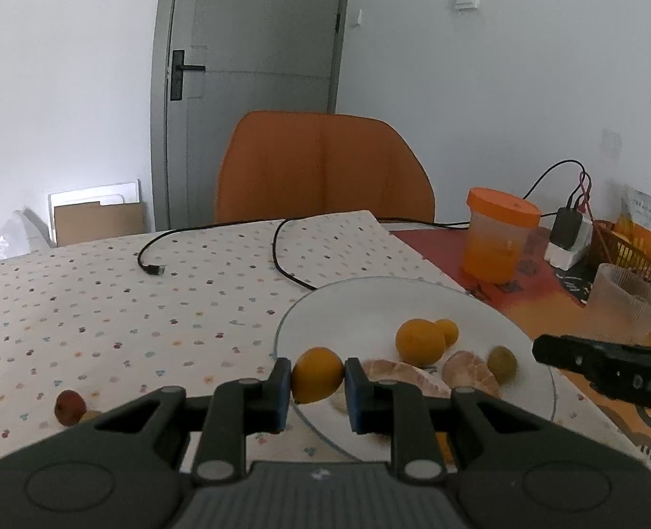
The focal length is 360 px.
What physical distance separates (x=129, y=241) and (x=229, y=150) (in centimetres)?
27.4

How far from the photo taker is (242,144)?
0.63 meters

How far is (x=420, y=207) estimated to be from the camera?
75.0cm

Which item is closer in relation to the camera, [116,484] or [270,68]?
[116,484]

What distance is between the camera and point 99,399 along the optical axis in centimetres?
20.1

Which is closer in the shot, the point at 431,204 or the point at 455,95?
the point at 431,204

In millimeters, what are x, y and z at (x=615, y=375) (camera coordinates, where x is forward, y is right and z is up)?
(121, 139, -50)

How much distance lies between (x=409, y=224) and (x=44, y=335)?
1.829ft

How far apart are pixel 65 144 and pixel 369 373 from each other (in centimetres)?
163.9

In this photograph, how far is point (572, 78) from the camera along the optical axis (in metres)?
0.60

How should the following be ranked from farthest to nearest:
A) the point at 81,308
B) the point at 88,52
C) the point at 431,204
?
the point at 88,52 > the point at 431,204 > the point at 81,308

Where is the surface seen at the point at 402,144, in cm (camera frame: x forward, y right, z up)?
(76.4, 17.5, 27.4)

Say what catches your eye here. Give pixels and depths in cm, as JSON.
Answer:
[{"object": "matt dotted white cloth", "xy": [85, 298], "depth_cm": 30.2}]

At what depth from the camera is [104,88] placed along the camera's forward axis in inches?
46.25

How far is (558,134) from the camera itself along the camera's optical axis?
0.69 m

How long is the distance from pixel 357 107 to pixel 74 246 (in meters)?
1.38

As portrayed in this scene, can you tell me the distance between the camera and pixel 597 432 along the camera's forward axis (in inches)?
8.02

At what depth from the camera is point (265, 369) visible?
0.25 meters
